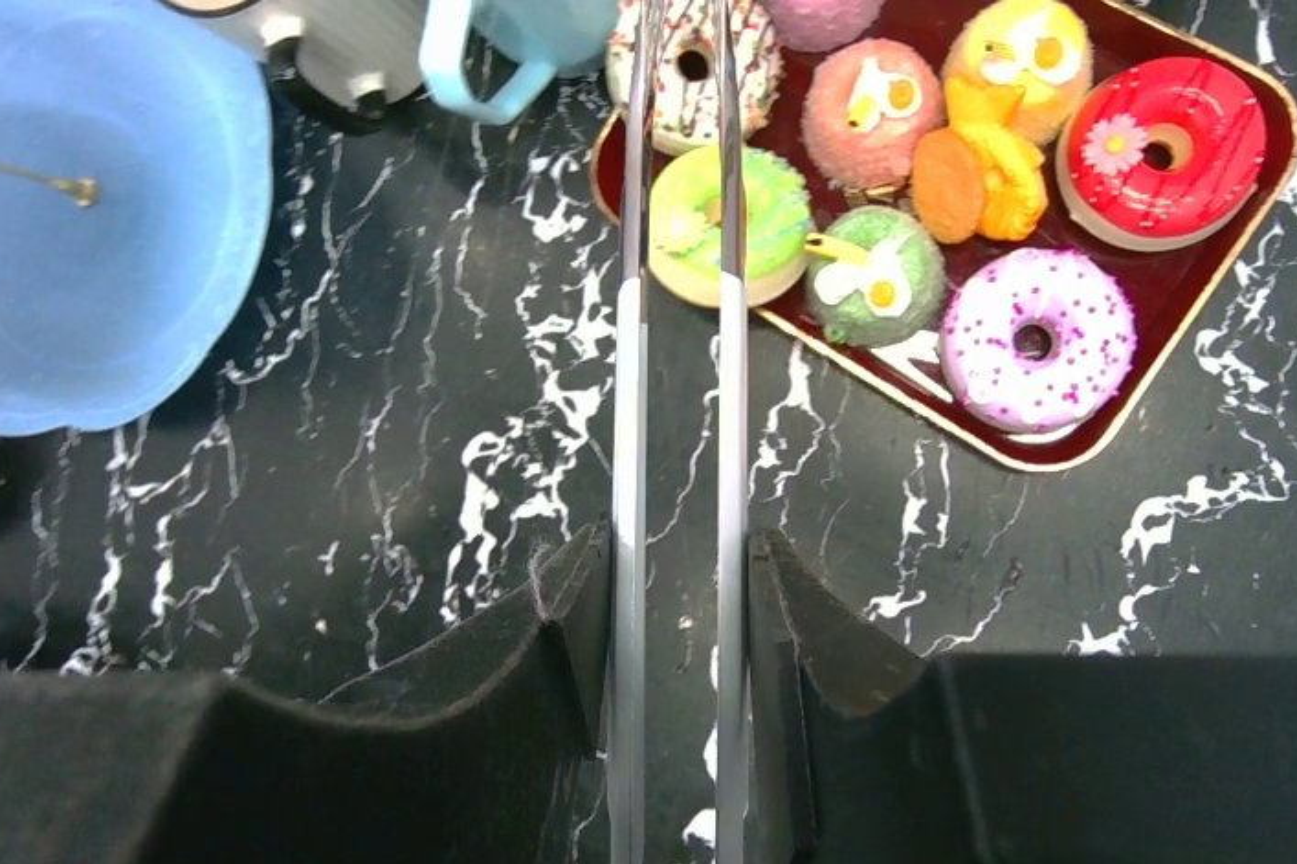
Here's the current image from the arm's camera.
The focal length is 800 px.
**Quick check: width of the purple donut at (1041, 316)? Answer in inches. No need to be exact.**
Around 3 inches.

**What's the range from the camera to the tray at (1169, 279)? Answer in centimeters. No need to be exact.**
Around 31 centimeters.

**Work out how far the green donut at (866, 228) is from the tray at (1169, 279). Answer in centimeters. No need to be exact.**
Around 12 centimeters.

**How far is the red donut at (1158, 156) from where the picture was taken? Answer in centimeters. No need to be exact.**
Around 29 centimeters.

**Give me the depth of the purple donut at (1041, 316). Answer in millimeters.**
Around 291 millimeters.

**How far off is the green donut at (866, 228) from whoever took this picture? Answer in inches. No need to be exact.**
Around 12 inches.

